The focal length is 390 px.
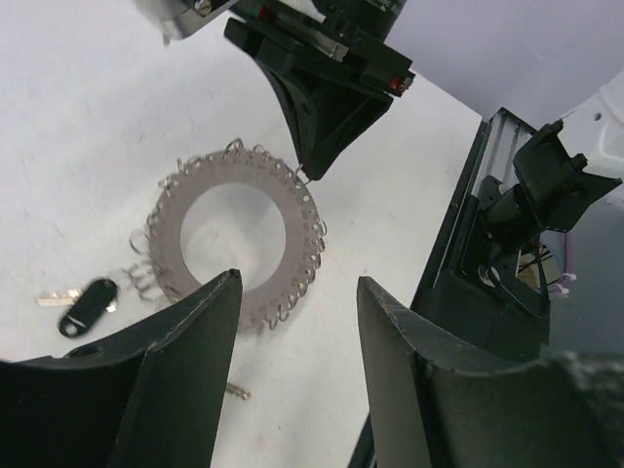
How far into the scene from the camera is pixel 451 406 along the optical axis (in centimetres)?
5.1

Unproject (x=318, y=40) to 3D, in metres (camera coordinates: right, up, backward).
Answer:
(0.004, 0.092, -0.178)

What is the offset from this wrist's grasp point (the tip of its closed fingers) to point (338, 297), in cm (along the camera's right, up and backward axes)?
(3.2, -3.8, -21.0)

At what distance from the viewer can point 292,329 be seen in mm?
327

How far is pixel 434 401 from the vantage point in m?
0.056

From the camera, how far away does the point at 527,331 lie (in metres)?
0.418

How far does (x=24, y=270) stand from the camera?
278 mm

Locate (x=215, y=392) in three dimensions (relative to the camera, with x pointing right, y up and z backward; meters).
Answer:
(-0.029, -0.047, -0.117)

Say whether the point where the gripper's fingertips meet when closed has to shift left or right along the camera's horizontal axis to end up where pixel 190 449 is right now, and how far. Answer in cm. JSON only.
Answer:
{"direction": "left", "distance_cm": 2.5}

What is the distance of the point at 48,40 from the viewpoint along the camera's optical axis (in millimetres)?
402

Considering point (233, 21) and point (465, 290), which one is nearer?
point (233, 21)

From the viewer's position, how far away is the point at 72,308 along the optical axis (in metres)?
0.274

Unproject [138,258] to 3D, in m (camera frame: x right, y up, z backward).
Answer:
(-0.140, -0.017, -0.312)

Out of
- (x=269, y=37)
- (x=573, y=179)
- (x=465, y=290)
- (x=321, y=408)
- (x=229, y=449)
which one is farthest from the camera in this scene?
(x=465, y=290)

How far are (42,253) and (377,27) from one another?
0.283 metres

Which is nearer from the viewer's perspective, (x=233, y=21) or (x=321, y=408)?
(x=233, y=21)

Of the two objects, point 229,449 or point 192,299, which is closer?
point 192,299

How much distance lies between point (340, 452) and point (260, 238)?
0.192 metres

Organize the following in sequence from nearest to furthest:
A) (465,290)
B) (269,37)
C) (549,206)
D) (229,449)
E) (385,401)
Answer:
(385,401), (269,37), (229,449), (549,206), (465,290)

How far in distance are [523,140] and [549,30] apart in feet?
0.544

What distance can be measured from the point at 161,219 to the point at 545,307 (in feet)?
1.397

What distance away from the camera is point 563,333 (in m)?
0.437

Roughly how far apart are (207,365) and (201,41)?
19.36 inches

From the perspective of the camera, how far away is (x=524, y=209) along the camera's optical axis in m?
0.422

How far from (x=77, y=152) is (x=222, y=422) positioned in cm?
26.6

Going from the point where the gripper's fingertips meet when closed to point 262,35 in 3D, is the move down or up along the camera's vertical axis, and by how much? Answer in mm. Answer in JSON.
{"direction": "up", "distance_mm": 118}

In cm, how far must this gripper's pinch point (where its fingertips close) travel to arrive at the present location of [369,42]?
12.6
